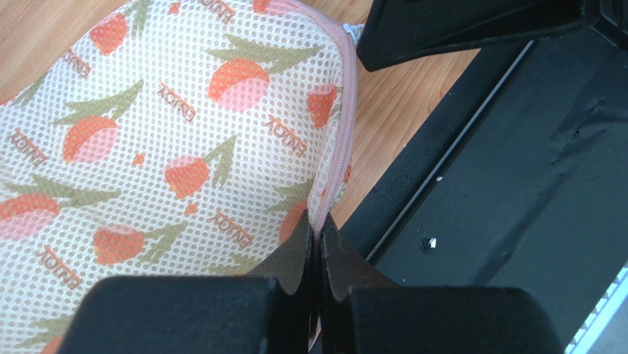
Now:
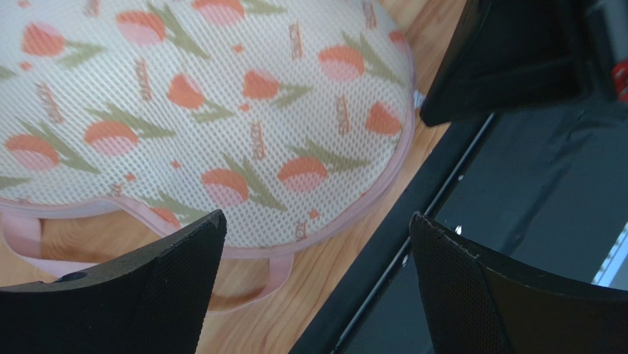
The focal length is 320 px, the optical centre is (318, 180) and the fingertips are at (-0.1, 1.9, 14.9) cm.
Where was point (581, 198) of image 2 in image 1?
[585, 210]
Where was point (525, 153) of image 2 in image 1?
[521, 151]
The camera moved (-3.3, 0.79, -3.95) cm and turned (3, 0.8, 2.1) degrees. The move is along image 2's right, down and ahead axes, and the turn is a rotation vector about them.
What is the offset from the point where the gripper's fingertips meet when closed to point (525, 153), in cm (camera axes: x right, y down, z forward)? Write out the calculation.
Same point in image 1: (521, 151)
Lens distortion: small
Corrected for the turn = (521, 151) rotated by (-3, -0.8, -2.1) degrees = (513, 161)
Shift in x = 513 - 525 = -12 px
Pixels from centre = 513 - 318 = 195 px
Depth = (focal length × move right - pixels from centre × move ahead) / shift = (320 × (-3.3) - 195 × (-3.95)) / (-12) = (-1056 - (-770.25)) / (-12) = -285.75 / (-12) = 23.8 cm
Right of the camera ≈ 15.6 cm
Down from the camera ≈ -2.0 cm
Offset = (right, down, depth) - fingertips = (15.6, -2.0, 23.8) - (-0.1, 1.9, 14.9) = (15.7, -3.9, 8.9) cm
Would closing now pinch that exact spot? no
